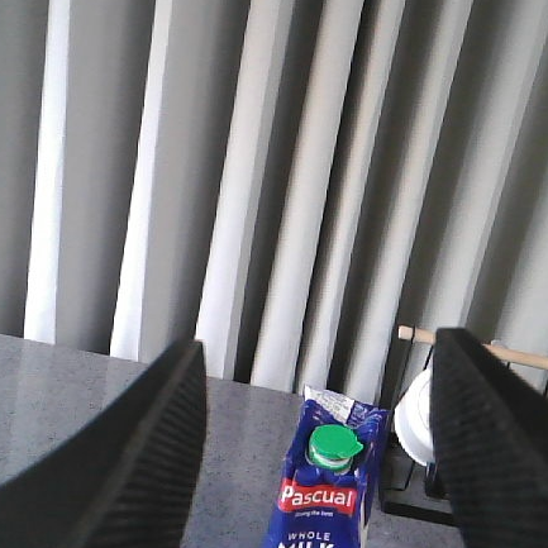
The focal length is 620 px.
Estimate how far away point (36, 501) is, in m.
0.067
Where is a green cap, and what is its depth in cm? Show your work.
Location: (334, 444)
Opposite edges: (311, 439), (355, 454)
Span in pixels = sqrt((355 - 311)^2 + (454 - 439)^2) = 46 px
Physical span ≈ 3.0 cm
Distance = focal length * physical span / span in pixels = 620 * 3.0 / 46 = 40.4 cm
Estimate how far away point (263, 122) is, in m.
0.746
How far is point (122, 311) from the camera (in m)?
0.819
